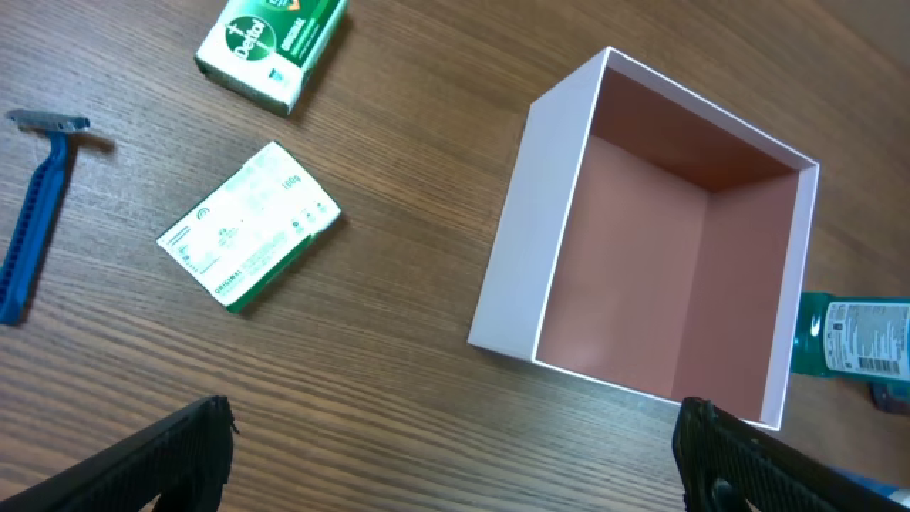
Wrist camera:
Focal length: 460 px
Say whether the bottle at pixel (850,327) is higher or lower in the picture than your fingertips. higher
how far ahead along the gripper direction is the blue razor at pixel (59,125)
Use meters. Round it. 0.17 m
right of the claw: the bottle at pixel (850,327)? yes
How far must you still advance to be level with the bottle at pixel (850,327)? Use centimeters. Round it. 24 cm
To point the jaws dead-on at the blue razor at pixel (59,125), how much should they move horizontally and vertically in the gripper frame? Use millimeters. left by 202 mm and up by 30 mm
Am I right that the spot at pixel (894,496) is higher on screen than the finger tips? no
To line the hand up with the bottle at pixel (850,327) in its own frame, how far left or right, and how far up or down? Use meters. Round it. right by 0.32 m and down by 0.14 m
